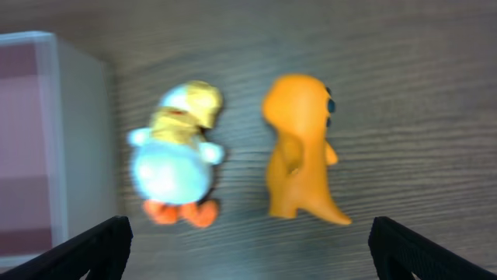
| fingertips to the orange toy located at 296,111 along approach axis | 13.8 cm |
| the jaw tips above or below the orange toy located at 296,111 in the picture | Below |
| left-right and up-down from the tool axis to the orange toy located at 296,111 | 4.3 cm right and 0.2 cm up |
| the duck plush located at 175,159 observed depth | 22.0 cm |
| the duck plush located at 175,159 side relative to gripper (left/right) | Left |
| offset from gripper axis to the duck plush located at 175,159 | 6.3 cm left and 3.6 cm down |
